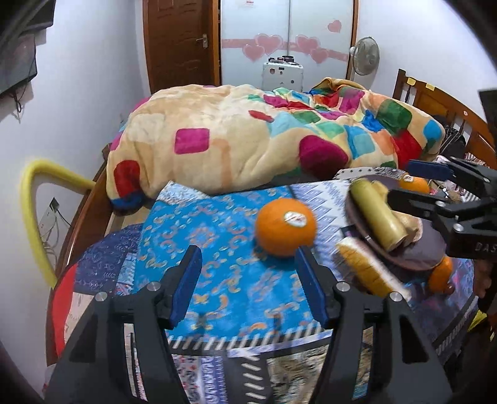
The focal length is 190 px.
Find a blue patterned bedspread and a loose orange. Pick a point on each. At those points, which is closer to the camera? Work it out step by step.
Blue patterned bedspread: pixel (217, 249), depth ≈ 21.2 cm
Loose orange: pixel (285, 227), depth ≈ 17.4 cm
Depths: 17.4 < 21.2
Closer to the camera: loose orange
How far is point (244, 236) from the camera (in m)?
0.224
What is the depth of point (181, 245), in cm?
21.6
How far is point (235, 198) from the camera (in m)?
0.268
